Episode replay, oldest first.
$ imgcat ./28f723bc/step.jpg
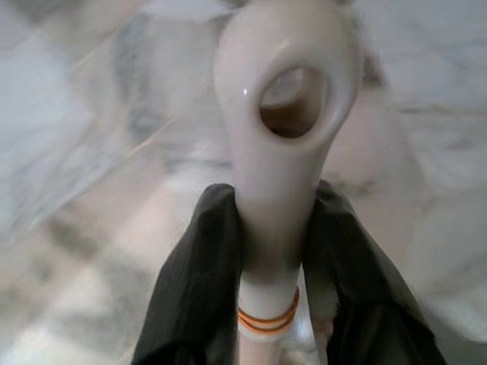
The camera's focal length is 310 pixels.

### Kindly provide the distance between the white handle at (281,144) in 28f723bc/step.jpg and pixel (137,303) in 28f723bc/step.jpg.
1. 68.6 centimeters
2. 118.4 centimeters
1

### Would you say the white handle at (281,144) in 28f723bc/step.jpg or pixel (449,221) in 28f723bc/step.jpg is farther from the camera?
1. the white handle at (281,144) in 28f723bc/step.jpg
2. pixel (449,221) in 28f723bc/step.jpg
2

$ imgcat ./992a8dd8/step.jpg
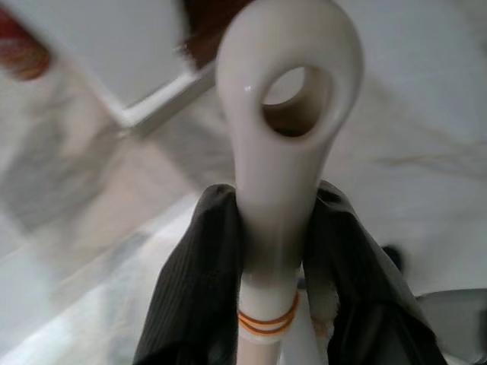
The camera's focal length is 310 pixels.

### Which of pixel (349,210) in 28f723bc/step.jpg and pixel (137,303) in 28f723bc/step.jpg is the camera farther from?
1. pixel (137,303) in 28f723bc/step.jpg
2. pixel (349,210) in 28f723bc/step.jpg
1

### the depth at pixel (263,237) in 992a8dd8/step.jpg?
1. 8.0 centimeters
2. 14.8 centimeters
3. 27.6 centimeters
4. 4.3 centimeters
1

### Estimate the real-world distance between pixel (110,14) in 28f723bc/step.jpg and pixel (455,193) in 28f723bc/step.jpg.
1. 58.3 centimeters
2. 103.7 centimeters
2

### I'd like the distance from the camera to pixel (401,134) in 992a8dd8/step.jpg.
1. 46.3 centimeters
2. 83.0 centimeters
2

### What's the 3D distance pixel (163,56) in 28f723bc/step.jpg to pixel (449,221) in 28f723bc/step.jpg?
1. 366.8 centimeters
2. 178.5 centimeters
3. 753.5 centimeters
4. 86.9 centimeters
4

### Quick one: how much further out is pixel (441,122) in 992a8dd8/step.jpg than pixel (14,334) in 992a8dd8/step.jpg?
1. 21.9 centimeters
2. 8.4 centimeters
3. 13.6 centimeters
1

